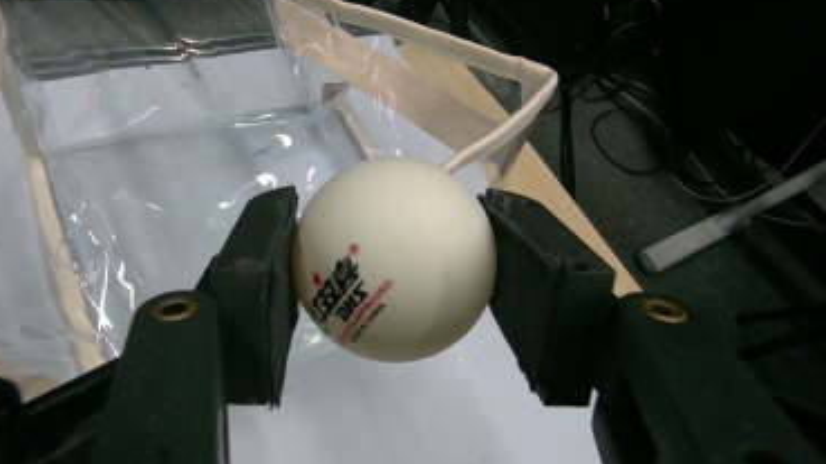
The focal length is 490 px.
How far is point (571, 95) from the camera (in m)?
1.62
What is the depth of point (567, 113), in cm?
154.9
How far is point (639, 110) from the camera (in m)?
1.64
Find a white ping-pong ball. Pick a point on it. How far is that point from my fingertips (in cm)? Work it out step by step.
Where the fingertips would meet: at (389, 227), depth ≈ 11.2 cm
White ping-pong ball: at (392, 245), depth ≈ 7.6 cm
Ahead = object depth − fingertip depth = 7.6 − 11.2 = -3.6 cm
Right of the fingertips ≈ -0.2 cm
Down from the fingertips ≈ 0.1 cm
Straight-line distance = √(ahead² + right² + down²) = √((-3.6)² + (-0.2)² + 0.1²) = 3.6 cm
